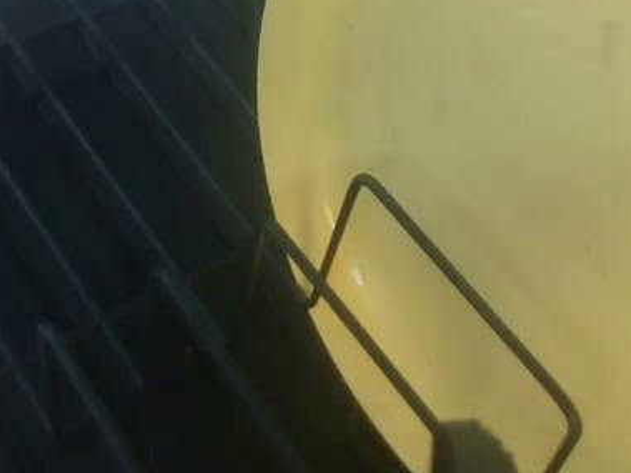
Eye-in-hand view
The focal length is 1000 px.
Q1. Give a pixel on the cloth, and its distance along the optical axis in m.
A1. I don't see the cloth anywhere in the frame.

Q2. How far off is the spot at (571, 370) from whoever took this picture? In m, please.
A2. 0.246 metres

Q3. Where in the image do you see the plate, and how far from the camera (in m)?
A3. (551, 187), 0.233 metres

